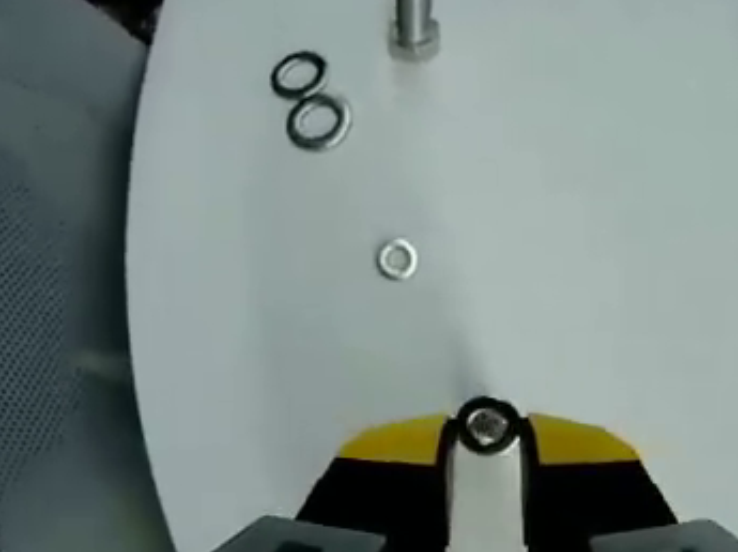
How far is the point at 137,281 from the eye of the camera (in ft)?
0.761

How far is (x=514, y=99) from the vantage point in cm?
22.9

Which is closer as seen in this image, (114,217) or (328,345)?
(328,345)

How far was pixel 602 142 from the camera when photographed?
0.217m

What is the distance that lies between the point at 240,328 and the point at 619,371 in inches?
7.25

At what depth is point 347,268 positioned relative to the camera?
21.8 cm

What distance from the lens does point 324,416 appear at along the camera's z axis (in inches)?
7.99

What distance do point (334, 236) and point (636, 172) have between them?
6.53 inches

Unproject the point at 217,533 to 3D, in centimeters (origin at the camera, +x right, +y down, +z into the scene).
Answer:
(-8.4, 13.2, 19.5)

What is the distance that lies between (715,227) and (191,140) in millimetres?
310

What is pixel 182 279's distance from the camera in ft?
0.749

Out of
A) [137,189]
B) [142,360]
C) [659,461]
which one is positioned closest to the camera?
[659,461]

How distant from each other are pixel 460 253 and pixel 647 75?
0.563ft

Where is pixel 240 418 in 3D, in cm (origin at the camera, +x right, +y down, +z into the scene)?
(-6.5, 6.9, 20.8)

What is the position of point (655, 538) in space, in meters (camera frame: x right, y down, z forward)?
(0.040, 0.042, 0.050)

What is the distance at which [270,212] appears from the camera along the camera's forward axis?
230mm

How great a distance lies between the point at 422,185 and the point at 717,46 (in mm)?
252

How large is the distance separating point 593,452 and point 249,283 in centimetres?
17.9

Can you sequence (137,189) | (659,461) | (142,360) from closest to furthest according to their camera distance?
(659,461)
(142,360)
(137,189)

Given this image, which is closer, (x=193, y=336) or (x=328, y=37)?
(x=193, y=336)

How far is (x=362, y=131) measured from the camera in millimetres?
235

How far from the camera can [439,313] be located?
0.207 meters
